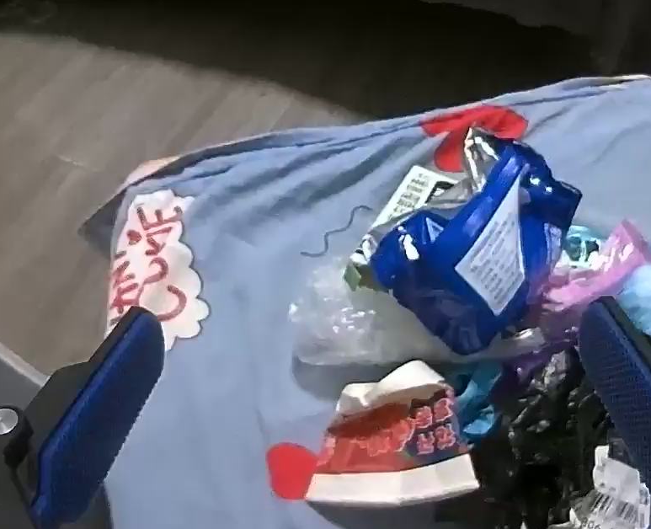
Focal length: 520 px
Report the depth value at the point at (614,291). I need it in inches. Reply in plain English.
Answer:
The point at (614,291) lies at roughly 11.1 inches from the camera.
What's the depth to the point at (506,524)? I need it in inches. Reply in plain English.
Answer:
The distance between the lens and the point at (506,524) is 8.8 inches.
Tell me if the point at (146,172) is farther away than the point at (23,49). Reply YES or NO.
Answer:
NO
which of the point at (309,40) and the point at (14,389) does the camera see from farther away
Reply in plain English.
Answer:
Depth comparison of the point at (309,40) and the point at (14,389): the farther is the point at (309,40).
